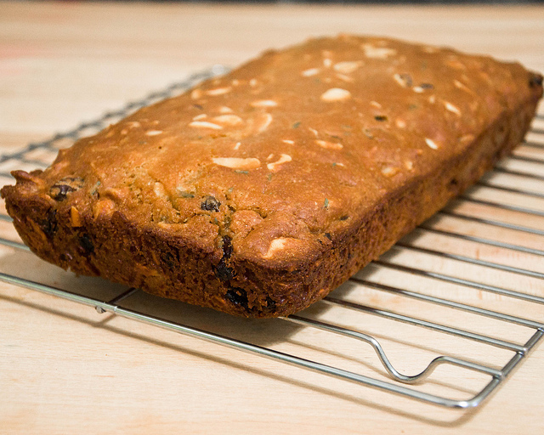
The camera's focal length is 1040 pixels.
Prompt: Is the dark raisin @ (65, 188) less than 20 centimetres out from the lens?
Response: No

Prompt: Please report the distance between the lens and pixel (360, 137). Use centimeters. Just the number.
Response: 42.5

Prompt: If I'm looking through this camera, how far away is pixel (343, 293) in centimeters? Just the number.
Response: 41.6

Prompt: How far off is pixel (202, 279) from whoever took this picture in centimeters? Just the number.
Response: 38.0

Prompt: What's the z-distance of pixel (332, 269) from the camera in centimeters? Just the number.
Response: 38.9

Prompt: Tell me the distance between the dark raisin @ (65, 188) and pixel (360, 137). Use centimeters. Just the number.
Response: 12.1

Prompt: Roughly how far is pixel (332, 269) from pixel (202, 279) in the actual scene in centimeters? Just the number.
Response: 4.9

